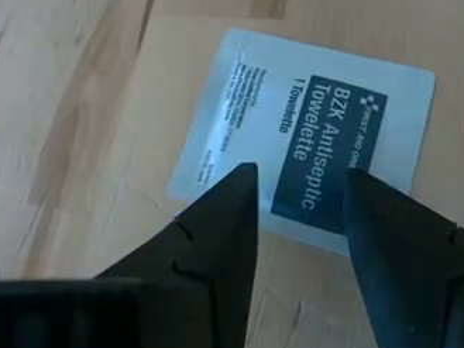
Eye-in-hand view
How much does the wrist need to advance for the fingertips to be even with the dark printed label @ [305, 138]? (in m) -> Approx. 0.012 meters.
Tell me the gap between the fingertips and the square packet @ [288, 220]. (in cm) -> 0.9 centimeters from the fingertips.
